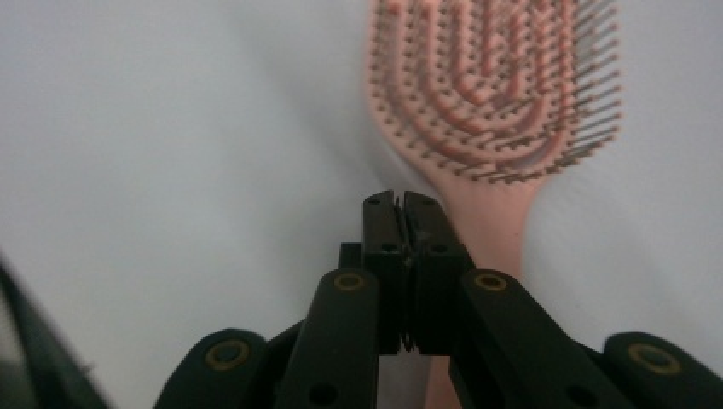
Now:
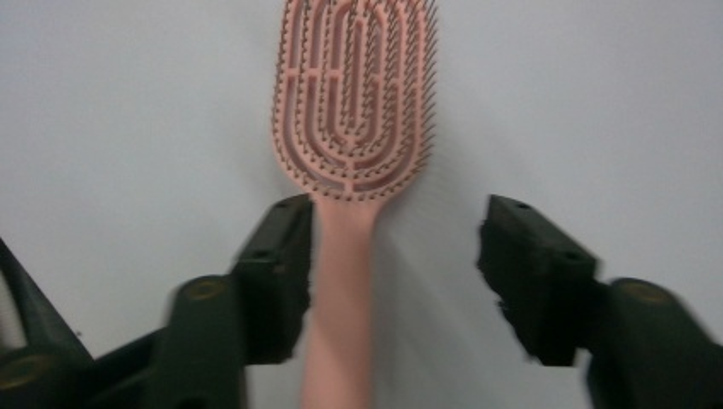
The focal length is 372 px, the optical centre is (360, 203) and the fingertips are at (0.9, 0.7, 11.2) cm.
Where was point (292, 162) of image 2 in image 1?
[402, 126]
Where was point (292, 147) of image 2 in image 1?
[401, 104]
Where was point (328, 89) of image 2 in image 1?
[449, 22]
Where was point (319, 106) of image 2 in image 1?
[439, 43]
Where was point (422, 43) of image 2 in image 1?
out of view
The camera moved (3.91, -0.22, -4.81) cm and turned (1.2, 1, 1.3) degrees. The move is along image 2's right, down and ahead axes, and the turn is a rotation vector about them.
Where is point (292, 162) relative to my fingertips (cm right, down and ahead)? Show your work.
Same point in image 1: (402, 126)
Lens distortion: small
With the camera's turn undone = (402, 126) rotated by (-1.2, -1, -1.3) degrees = (394, 133)
Parallax in x = 394 - 292 = 102 px
Pixels from centre = 394 - 360 = 34 px
Depth = (focal length * move right - pixels from centre * move ahead) / parallax = (372 * 3.91 - 34 * (-4.81)) / 102 = (1454.52 - (-163.54)) / 102 = 1618.06 / 102 = 15.9 cm
Right of the camera = (x - centre x) * depth / focal length = (292 - 360) * 15.9 / 372 = -2.9 cm
Down from the camera = (y - centre y) * depth / focal length = (162 - 203) * 15.9 / 372 = -1.8 cm
Offset = (right, down, depth) - fingertips = (-2.9, -1.8, 15.9) - (0.9, 0.7, 11.2) = (-3.8, -2.5, 4.7) cm
Is that point where the fingertips would close? no
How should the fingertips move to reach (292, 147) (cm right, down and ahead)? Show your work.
Same point in image 1: (401, 104)
Lens distortion: small
With the camera's turn undone = (401, 104) rotated by (-1.2, -1, -1.3) degrees = (392, 112)
Parallax in x = 392 - 292 = 100 px
Pixels from centre = 392 - 360 = 32 px
Depth = (focal length * move right - pixels from centre * move ahead) / parallax = (372 * 3.91 - 32 * (-4.81)) / 100 = (1454.52 - (-153.92)) / 100 = 1608.44 / 100 = 16.1 cm
Right of the camera = (x - centre x) * depth / focal length = (292 - 360) * 16.1 / 372 = -2.9 cm
Down from the camera = (y - centre y) * depth / focal length = (147 - 203) * 16.1 / 372 = -2.4 cm
Offset = (right, down, depth) - fingertips = (-2.9, -2.4, 16.1) - (0.9, 0.7, 11.2) = (-3.8, -3.1, 4.9) cm
Is that point where the fingertips would close? no
